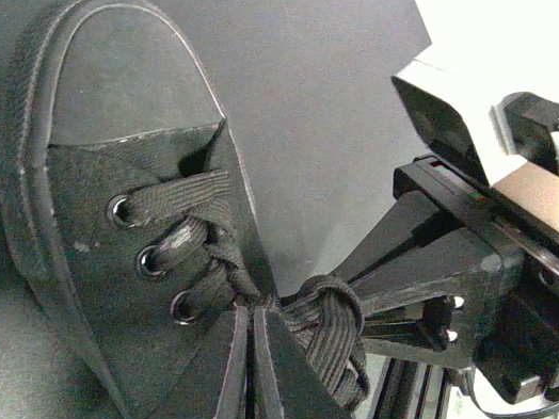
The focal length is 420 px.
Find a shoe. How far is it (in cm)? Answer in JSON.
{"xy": [132, 237], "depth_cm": 11.5}
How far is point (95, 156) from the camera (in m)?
0.111
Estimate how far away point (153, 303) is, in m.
0.116
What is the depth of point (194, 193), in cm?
12.7
